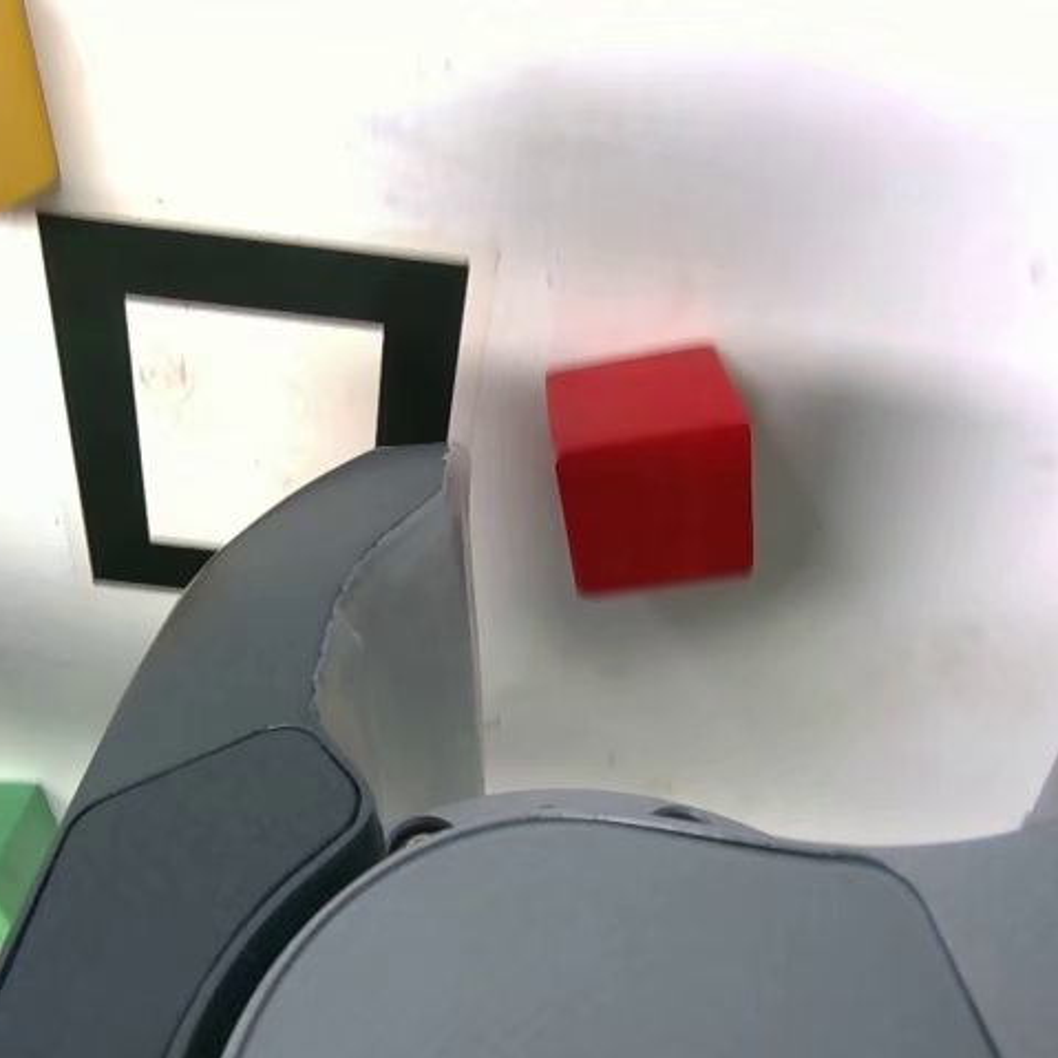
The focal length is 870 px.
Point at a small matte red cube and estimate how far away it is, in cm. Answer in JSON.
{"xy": [652, 447], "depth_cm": 17.1}
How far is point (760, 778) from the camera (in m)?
0.29
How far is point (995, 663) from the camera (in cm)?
25.3
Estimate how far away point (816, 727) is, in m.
0.27
